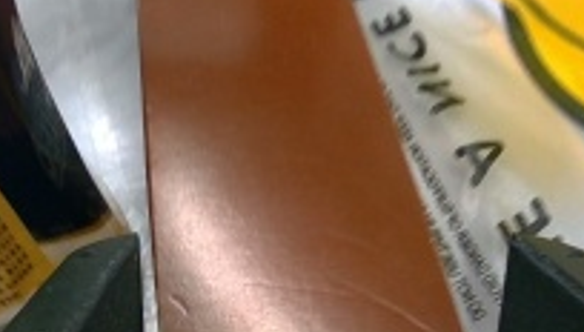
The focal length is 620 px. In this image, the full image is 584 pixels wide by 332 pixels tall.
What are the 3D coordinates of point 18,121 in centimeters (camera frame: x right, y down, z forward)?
(-4.1, -0.7, 9.3)

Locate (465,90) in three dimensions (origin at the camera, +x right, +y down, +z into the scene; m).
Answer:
(0.053, -0.023, 0.197)

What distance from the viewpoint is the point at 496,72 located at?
0.200m

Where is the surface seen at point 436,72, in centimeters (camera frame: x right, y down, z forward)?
(4.5, -2.9, 20.1)

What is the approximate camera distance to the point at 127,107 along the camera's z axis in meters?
0.191

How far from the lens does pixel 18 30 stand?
0.090 meters

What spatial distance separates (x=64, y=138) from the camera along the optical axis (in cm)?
11.1

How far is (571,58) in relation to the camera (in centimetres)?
19.6

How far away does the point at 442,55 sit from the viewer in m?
0.205

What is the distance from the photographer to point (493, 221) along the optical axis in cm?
16.9

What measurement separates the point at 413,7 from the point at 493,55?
0.033m

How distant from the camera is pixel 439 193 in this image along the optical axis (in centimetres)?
17.4

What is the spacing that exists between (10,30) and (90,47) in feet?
0.407

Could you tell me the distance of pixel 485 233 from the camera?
0.166 m
